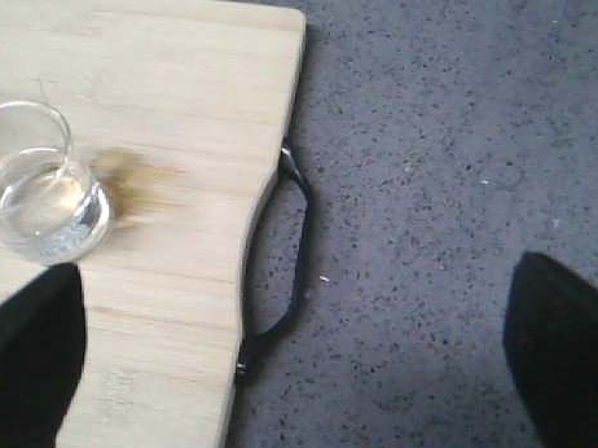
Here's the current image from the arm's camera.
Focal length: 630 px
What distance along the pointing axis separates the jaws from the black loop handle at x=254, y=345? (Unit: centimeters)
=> 11.5 centimeters along the approach axis.
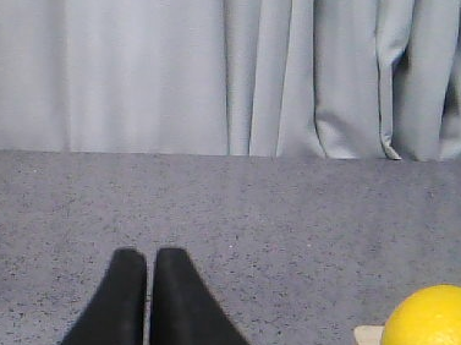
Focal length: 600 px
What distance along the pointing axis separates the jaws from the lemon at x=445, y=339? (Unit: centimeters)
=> 17.1 centimeters along the approach axis.
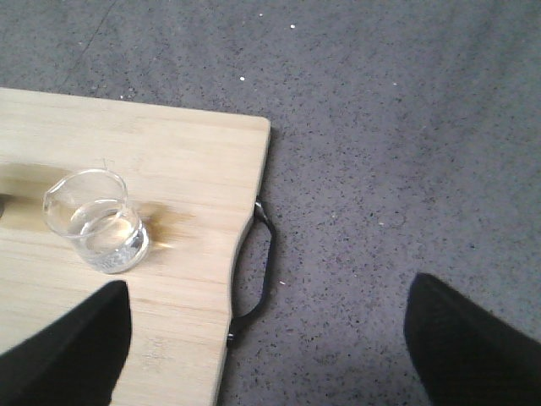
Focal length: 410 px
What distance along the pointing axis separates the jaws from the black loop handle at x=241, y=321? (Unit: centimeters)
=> 12.9 centimeters along the approach axis.
